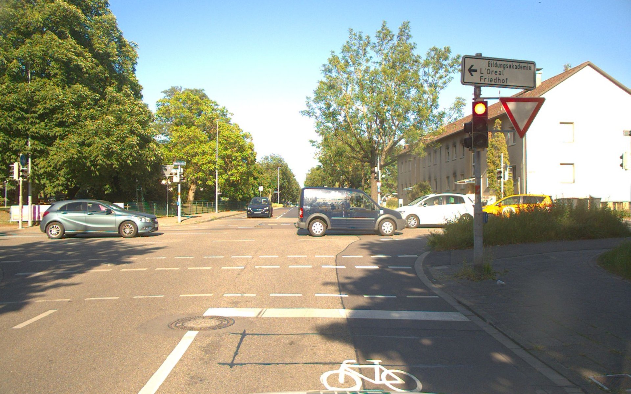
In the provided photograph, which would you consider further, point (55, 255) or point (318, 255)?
point (55, 255)

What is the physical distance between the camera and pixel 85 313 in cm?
703

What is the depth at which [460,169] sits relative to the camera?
49.6 meters

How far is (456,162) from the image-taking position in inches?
1988

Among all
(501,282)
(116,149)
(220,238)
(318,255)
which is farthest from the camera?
(116,149)

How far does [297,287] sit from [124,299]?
8.93 ft

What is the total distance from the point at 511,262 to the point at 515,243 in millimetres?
3511

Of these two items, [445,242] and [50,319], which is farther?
[445,242]

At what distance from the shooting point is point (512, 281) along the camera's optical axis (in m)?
8.98

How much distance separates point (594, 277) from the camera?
28.9 ft

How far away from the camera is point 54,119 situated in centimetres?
2988

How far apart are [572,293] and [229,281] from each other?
5541mm

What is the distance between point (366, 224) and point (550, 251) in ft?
29.8

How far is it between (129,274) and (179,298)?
3.27 meters

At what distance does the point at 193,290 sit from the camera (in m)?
8.49

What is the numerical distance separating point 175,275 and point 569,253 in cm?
809

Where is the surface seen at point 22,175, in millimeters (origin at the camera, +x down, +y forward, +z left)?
(-1003, 30002, 16861)

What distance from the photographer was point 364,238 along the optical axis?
1900cm

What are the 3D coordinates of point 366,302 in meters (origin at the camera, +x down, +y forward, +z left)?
(1.51, 7.74, -0.67)

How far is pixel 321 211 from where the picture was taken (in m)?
20.0

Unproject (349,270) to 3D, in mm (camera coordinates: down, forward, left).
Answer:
(1498, 10902, -599)

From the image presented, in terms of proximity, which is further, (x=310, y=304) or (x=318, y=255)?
(x=318, y=255)

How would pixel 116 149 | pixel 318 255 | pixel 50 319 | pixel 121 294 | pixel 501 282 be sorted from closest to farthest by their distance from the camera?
pixel 50 319, pixel 121 294, pixel 501 282, pixel 318 255, pixel 116 149
